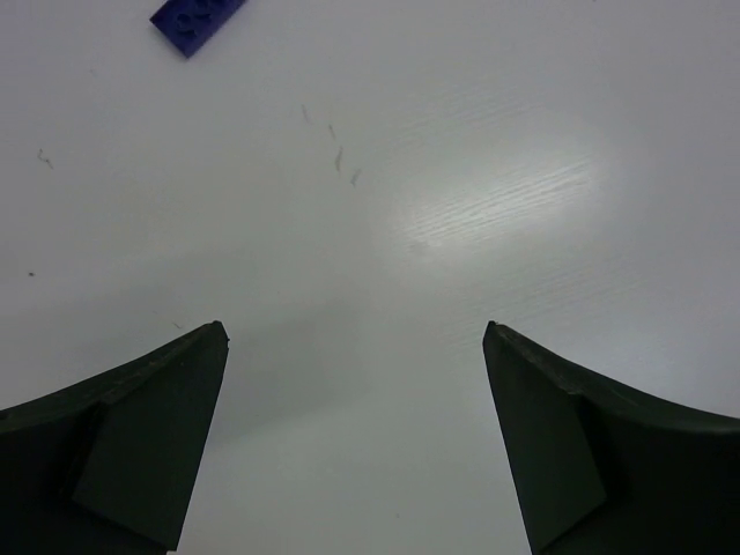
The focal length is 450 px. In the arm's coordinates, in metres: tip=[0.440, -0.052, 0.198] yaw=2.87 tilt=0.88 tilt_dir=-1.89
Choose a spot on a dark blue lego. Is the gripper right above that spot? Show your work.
Dark blue lego: at (189, 22)
Going straight down, the gripper lands at: (350, 304)
Offset right in the image ≈ -0.109 m
Offset up in the image ≈ 0.196 m
Image right, in the arm's axes = (cos(yaw), sin(yaw)) = (cos(2.87), sin(2.87)) = (-0.963, 0.268)
Image up, in the arm's axes = (-sin(yaw), cos(yaw)) = (-0.268, -0.963)
Move = offset right × image right + offset up × image up = -0.109 × (-0.963, 0.268) + 0.196 × (-0.268, -0.963) = (0.052, -0.218) m
New position = tip + move = (0.440, -0.052) + (0.052, -0.218) = (0.492, -0.270) m
Distance to move = √(0.052² + (-0.218)²) = 0.224 m
Lined up (within 0.02 m)? 0.224 ≥ 0.02, so no
